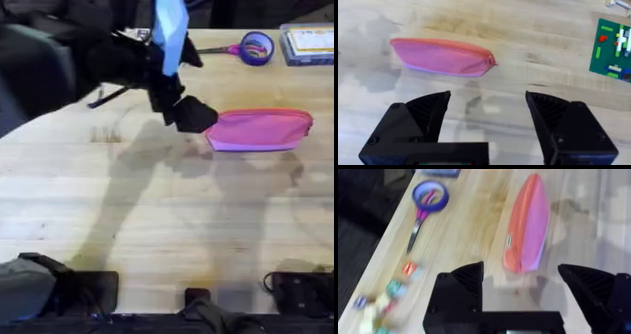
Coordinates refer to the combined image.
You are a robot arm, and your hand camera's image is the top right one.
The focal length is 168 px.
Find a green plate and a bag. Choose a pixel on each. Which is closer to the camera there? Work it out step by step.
Green plate: pixel (613, 51), depth ≈ 46.3 cm
Bag: pixel (441, 57), depth ≈ 36.6 cm
Compare the depths: 36.6 < 46.3
Closer to the camera: bag
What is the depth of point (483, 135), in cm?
42.0
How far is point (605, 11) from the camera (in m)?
0.484
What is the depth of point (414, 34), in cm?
44.4
